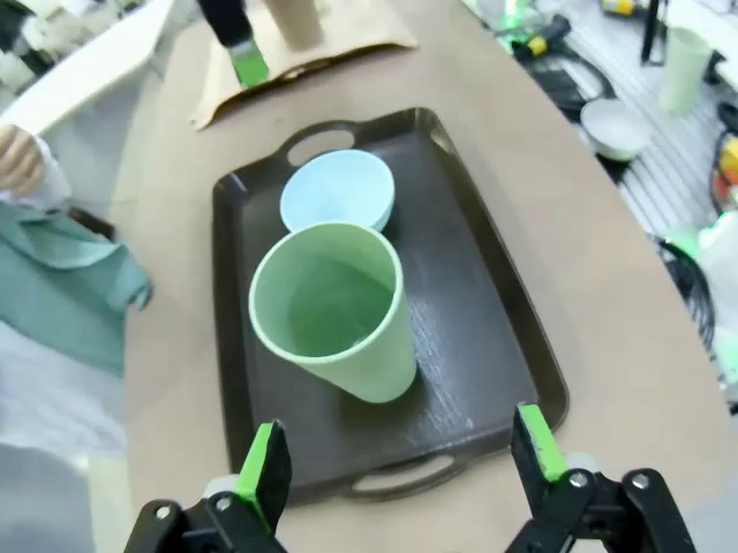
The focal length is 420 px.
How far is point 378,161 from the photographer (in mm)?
404

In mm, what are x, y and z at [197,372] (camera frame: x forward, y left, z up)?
(408, 179, -94)

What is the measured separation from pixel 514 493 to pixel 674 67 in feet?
2.429

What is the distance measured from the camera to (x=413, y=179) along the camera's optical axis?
0.456 meters

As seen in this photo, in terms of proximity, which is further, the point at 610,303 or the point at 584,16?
the point at 584,16

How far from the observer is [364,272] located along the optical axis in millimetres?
281

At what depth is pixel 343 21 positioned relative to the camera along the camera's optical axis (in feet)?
2.137

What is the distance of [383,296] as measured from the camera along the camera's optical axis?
302 millimetres

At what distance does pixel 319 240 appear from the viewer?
254mm

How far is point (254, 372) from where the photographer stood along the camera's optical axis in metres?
0.391

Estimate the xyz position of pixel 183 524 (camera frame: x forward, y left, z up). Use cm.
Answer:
(8.3, 4.5, -5.9)

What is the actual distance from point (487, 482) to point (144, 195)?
1.928 feet

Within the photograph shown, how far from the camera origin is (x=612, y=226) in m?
0.381

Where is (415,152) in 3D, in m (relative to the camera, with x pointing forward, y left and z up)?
(0.474, -0.055, 0.153)

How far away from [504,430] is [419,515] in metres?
0.098

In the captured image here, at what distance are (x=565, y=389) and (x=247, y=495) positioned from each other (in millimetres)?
275

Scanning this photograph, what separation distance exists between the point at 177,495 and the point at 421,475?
0.242 meters

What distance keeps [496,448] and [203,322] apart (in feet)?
1.061

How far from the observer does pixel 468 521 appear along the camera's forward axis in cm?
29.0

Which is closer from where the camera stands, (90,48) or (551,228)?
(551,228)

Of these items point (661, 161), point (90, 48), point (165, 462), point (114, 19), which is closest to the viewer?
point (165, 462)

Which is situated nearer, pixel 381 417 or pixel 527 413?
pixel 527 413

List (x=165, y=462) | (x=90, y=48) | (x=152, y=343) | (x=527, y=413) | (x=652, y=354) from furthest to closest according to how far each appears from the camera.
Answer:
(x=90, y=48), (x=152, y=343), (x=165, y=462), (x=652, y=354), (x=527, y=413)
